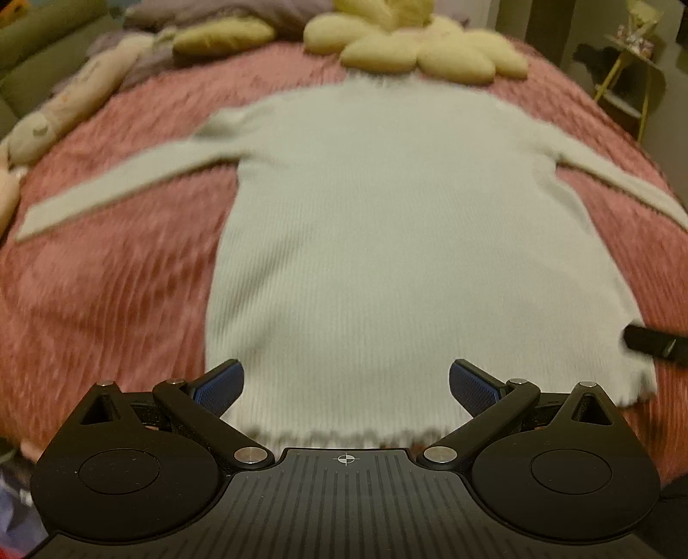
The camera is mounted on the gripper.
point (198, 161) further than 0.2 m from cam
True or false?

True.

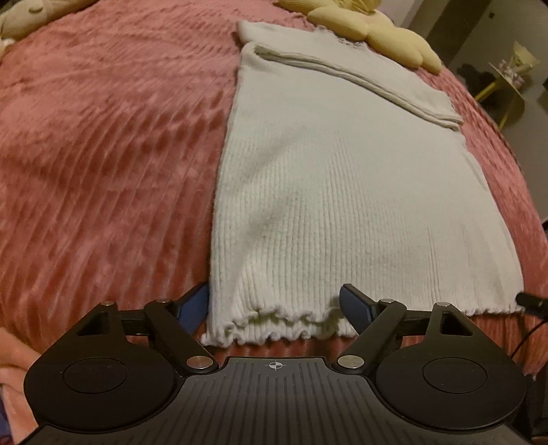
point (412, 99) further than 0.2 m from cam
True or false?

True.

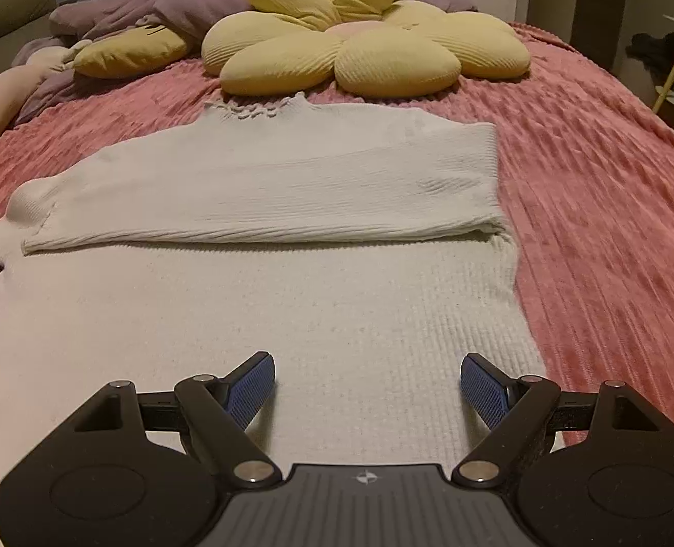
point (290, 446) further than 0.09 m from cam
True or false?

True.

